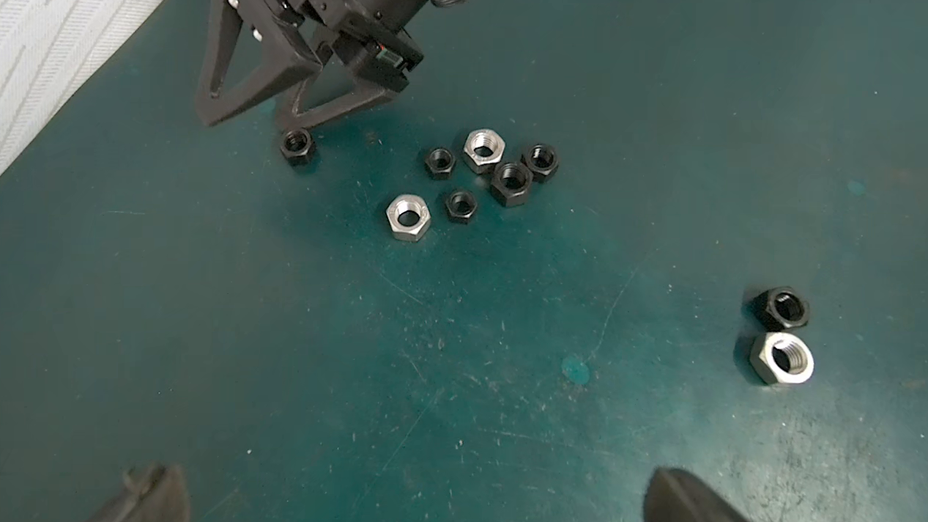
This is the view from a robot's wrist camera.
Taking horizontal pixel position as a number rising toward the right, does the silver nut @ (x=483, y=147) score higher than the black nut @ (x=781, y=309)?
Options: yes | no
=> no
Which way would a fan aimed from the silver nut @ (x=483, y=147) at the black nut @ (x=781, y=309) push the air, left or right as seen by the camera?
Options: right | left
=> right
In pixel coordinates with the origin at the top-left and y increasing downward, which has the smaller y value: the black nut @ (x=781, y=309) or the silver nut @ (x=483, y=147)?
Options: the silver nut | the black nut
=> the silver nut
